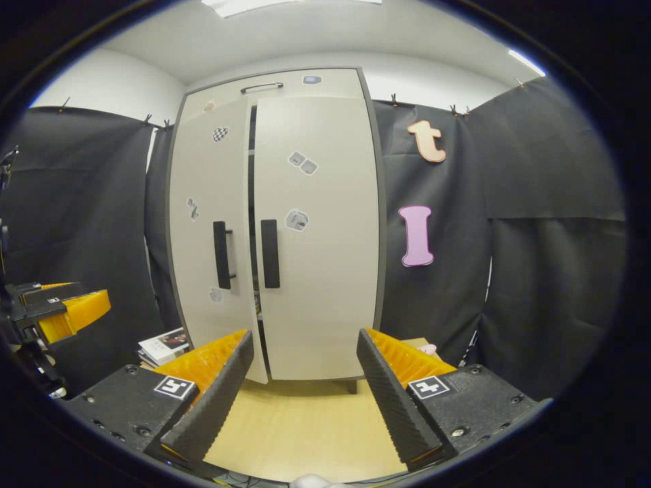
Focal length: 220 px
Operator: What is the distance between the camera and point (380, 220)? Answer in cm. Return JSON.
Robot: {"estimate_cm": 44.2}
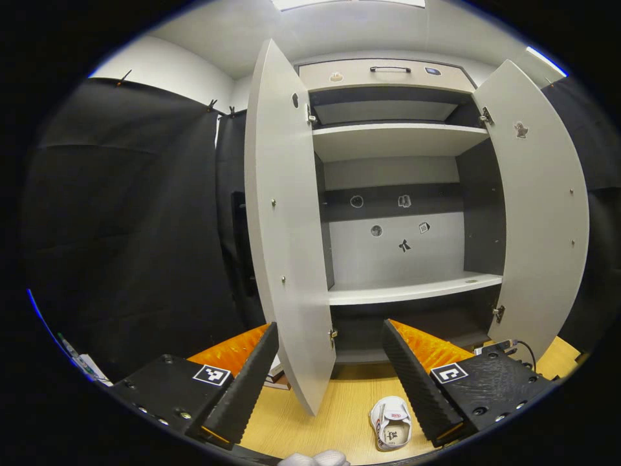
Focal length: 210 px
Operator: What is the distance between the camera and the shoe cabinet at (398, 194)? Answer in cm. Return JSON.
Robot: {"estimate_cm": 62.2}
